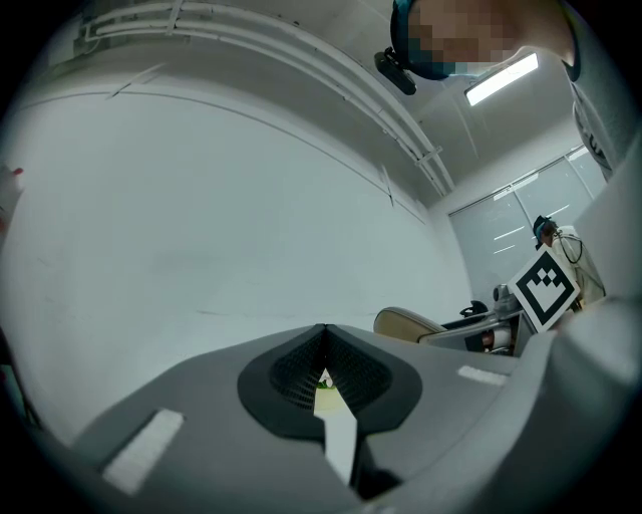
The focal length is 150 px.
Question: How much distance separates the camera from the surface at (x=308, y=297)?
Answer: 0.576 meters

Question: camera to the surface at (x=217, y=307) distance pls
Answer: 0.393 meters

Question: Q: distance between the surface at (x=373, y=191) and the surface at (x=217, y=307)?
Answer: 1.293 meters

Question: Say which is more distant from the camera: the surface at (x=400, y=245) or the surface at (x=271, y=292).
Answer: the surface at (x=400, y=245)

Question: What distance separates the surface at (x=308, y=297) from the surface at (x=249, y=194)?
Answer: 0.483 meters

Question: Is the surface at (x=209, y=142) less than 0.3 meters away from where the picture was taken?
Answer: no

